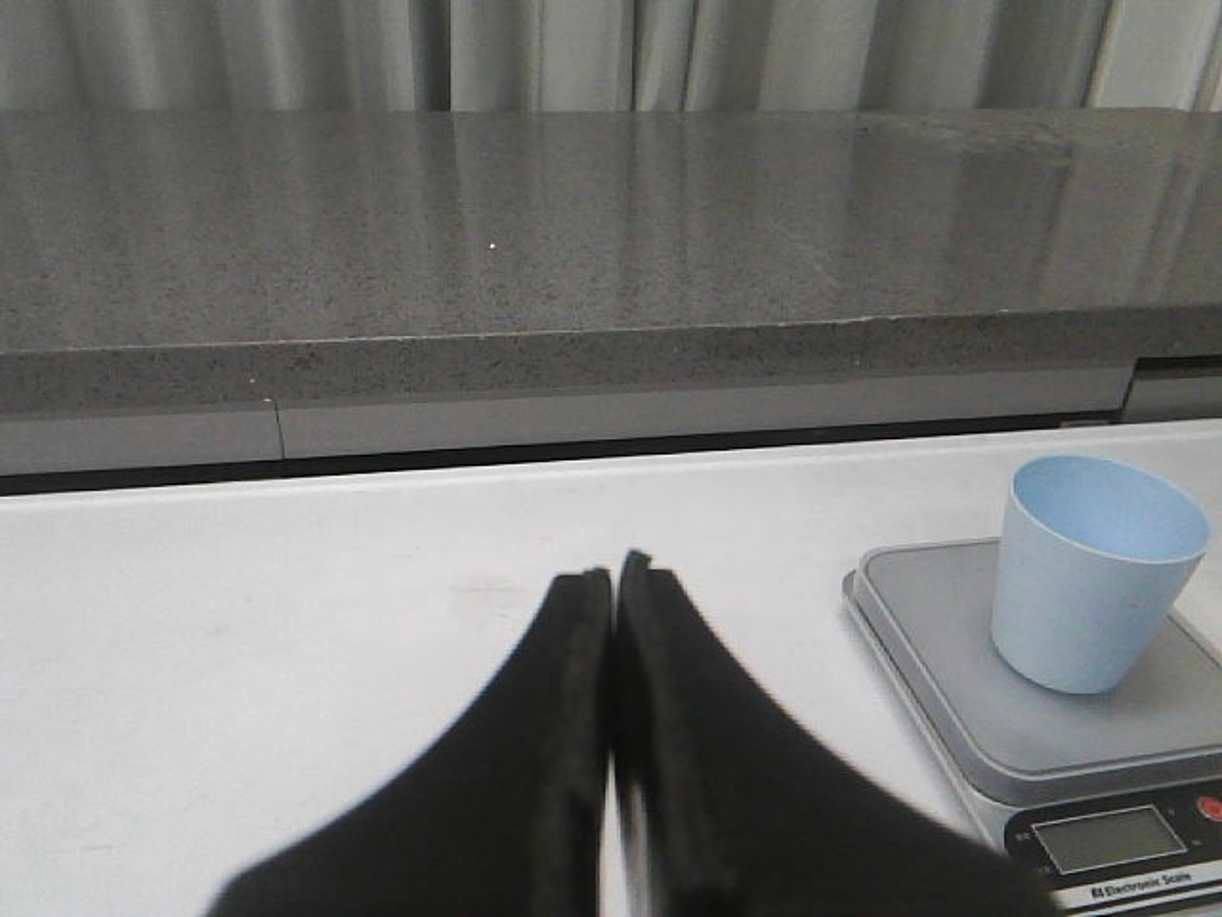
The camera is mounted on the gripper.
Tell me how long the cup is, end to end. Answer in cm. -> approx. 10.0 centimeters
